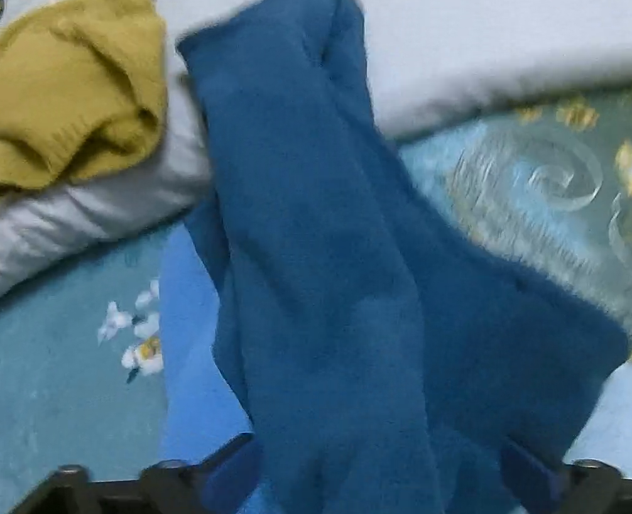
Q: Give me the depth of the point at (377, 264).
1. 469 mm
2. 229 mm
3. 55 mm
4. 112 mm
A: 2.
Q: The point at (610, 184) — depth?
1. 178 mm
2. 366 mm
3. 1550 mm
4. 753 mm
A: 2.
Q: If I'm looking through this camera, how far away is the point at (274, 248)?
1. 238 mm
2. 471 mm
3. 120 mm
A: 1.
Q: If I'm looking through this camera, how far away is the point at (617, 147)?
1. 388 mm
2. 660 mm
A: 1.
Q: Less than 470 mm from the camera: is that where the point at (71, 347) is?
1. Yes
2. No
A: 1.
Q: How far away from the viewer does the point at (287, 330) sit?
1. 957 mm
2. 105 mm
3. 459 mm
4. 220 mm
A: 4.
